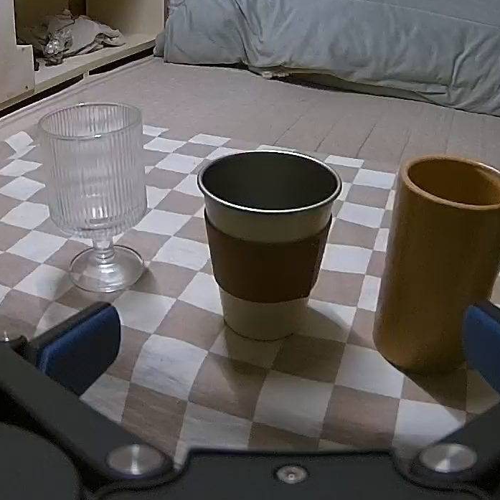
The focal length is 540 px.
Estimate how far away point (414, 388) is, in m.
0.302
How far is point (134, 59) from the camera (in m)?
1.227
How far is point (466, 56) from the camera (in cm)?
108.5
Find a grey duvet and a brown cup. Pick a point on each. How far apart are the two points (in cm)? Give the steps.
Grey duvet: pixel (482, 26), depth ≈ 109.5 cm
Brown cup: pixel (454, 214), depth ≈ 26.6 cm
Gap across the image ≈ 47.4 cm
Depth gap = 109.5 − 26.6 = 82.9 cm
Total distance = √(gap across the image² + depth gap²) = √(47.4² + 82.9²) = 95.5 cm
